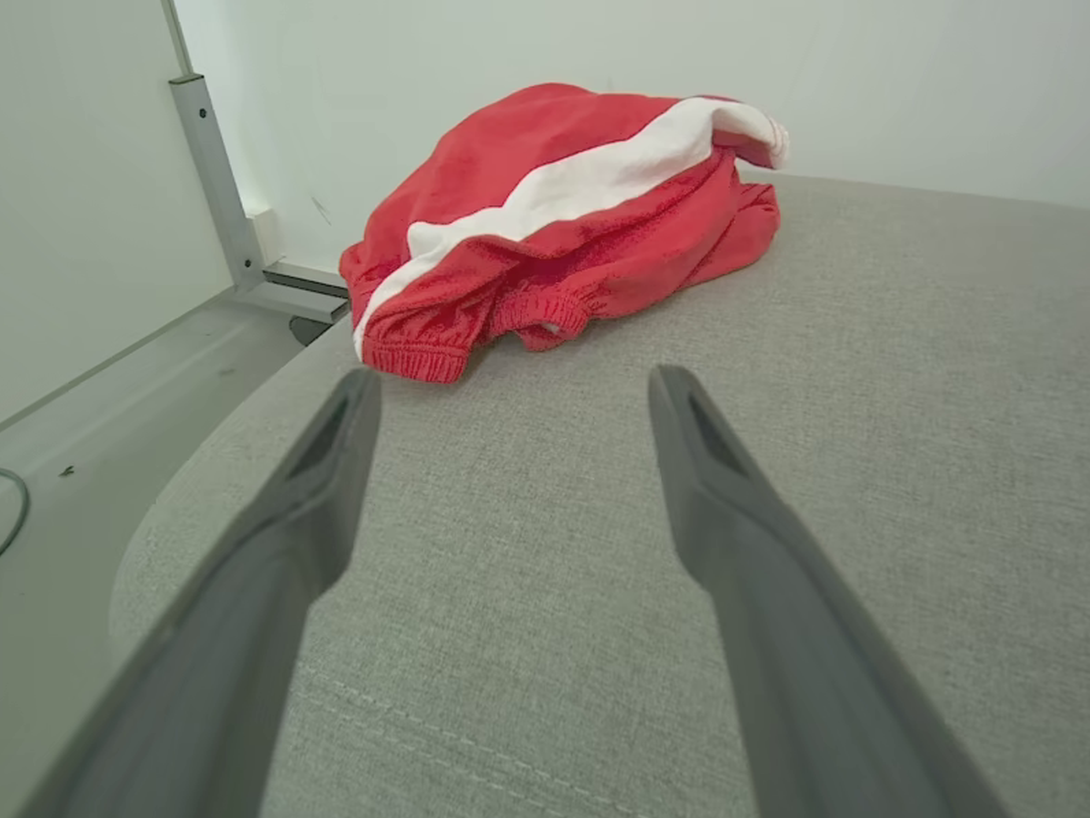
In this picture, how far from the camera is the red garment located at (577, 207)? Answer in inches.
about 13.2 in
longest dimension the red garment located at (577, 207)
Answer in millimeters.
about 248 mm
